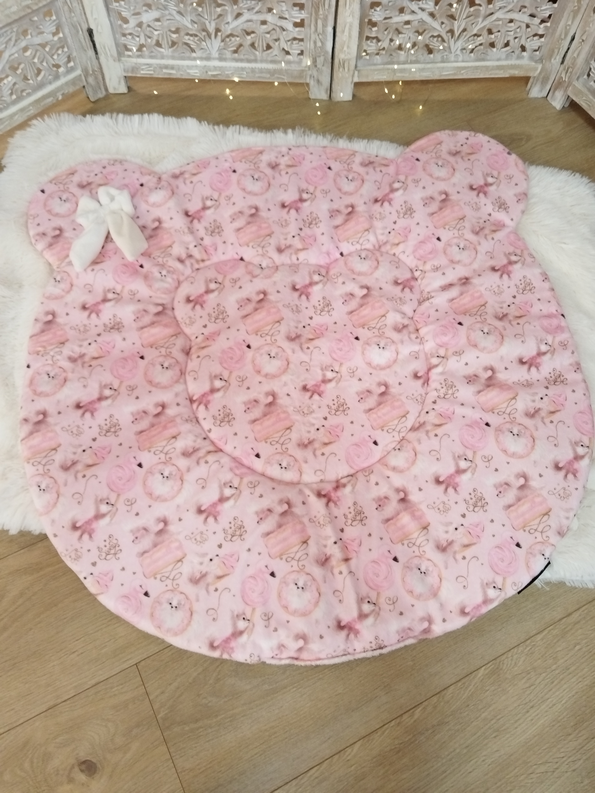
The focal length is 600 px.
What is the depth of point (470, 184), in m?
0.98
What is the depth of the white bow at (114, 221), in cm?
91.6
